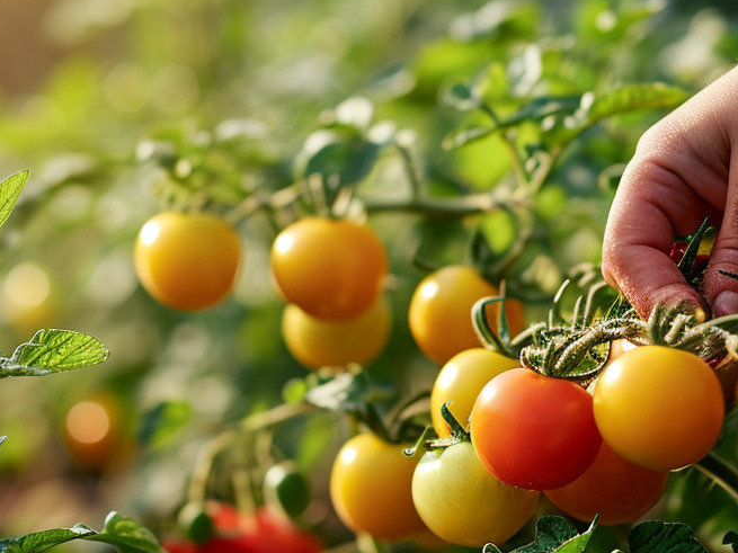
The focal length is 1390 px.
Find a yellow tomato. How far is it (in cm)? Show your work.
Location: (454, 311)
Opposite edges: (410, 328), (515, 300)
Span in the image = sqrt((515 - 410)**2 + (328 - 300)**2) = 109 px
Real span ~ 3.5 cm
Distance from the camera = focal length * real span / span in the image = 1390 * 3.5 / 109 = 44.6 cm
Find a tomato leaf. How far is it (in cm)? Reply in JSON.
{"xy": [112, 533], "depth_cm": 39.1}
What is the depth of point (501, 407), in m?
0.343
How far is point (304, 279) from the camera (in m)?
0.457
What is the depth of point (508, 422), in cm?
34.0
